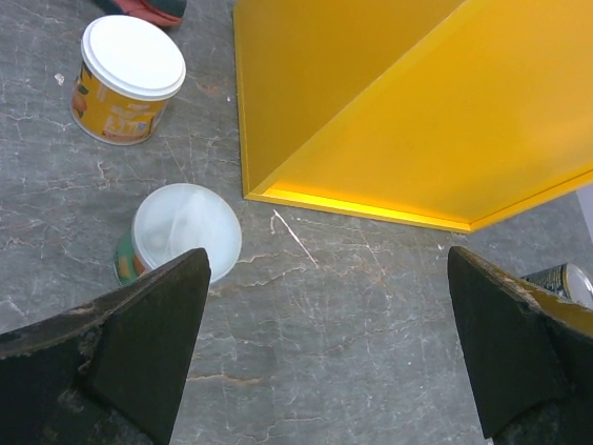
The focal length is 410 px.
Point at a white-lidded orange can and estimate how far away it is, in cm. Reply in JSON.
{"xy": [133, 67], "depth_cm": 27.2}
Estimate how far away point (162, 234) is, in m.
0.244
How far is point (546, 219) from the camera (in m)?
0.769
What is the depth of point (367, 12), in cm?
26.4
